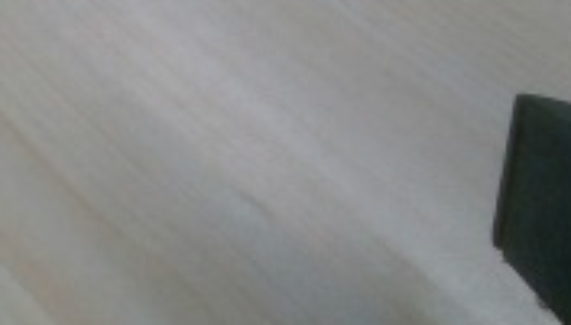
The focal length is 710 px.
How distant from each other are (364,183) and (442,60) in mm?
33

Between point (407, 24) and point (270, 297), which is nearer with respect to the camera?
point (270, 297)

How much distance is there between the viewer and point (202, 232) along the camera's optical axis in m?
0.14

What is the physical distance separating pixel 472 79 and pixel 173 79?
0.06 metres

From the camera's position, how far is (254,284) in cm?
13.7

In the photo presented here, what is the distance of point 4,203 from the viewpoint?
0.455 feet

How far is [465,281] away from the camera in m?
0.14

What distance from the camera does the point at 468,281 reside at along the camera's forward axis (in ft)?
0.46

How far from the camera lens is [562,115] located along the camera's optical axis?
0.09 meters

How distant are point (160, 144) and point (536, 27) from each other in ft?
0.27

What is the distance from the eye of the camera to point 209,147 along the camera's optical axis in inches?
5.71

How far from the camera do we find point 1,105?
14.5cm

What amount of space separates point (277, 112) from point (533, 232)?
0.207 ft

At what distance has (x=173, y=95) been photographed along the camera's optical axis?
0.486 feet

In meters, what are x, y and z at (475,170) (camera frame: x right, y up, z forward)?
(0.036, -0.001, 0.147)

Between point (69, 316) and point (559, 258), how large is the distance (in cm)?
8.5

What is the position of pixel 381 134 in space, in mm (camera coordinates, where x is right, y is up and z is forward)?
(19, 6, 148)

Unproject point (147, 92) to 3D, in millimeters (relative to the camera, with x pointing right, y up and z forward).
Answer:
(-29, 15, 148)

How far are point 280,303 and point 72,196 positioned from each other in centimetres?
4.6
